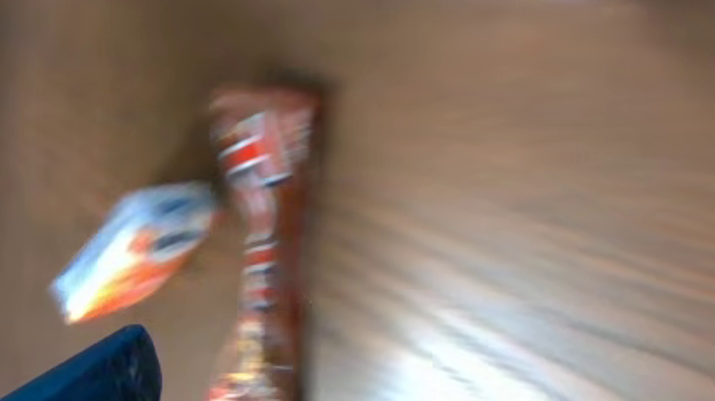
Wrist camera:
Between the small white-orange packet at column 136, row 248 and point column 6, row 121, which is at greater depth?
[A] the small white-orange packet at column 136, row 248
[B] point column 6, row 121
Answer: B
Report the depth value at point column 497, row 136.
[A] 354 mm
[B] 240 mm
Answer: B
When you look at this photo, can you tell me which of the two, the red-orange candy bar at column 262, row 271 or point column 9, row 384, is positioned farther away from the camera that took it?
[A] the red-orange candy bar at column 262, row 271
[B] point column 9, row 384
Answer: B
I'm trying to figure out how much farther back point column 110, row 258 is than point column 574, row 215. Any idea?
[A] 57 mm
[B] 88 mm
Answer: A
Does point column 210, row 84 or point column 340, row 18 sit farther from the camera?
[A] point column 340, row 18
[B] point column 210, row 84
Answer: B
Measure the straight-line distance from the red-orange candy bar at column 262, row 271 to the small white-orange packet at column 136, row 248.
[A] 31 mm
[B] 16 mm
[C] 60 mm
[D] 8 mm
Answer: C
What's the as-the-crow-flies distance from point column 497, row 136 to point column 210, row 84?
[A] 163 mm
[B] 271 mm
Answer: A
